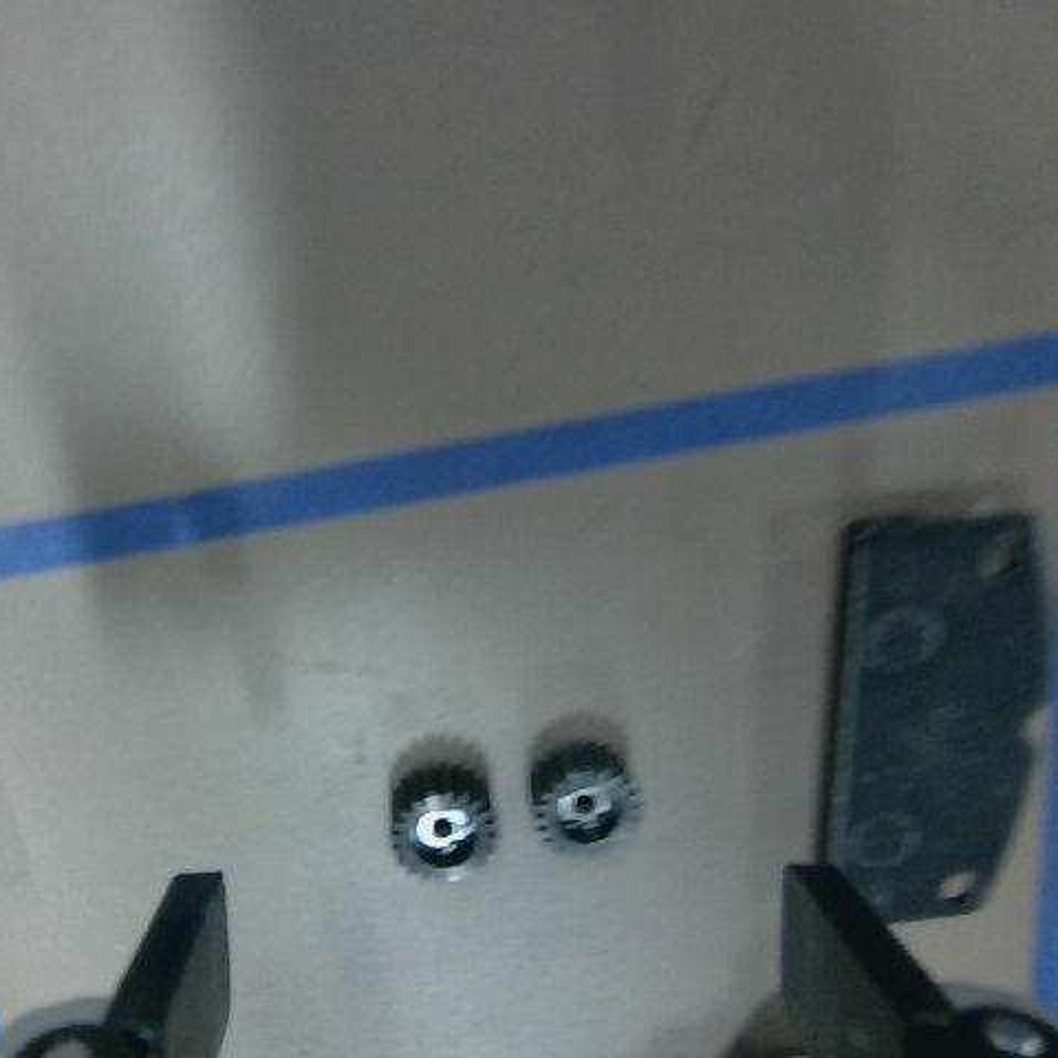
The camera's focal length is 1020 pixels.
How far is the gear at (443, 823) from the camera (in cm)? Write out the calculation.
True size ≈ 2.3 cm
Edge pixels: (443, 763), (443, 876)
Size in the image = 876 − 763 = 113 px
Depth = focal length × true size / size in the image = 1020 × 2.3 / 113 = 20.8 cm
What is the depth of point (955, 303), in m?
0.18
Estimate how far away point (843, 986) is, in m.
0.13
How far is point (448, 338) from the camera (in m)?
0.18
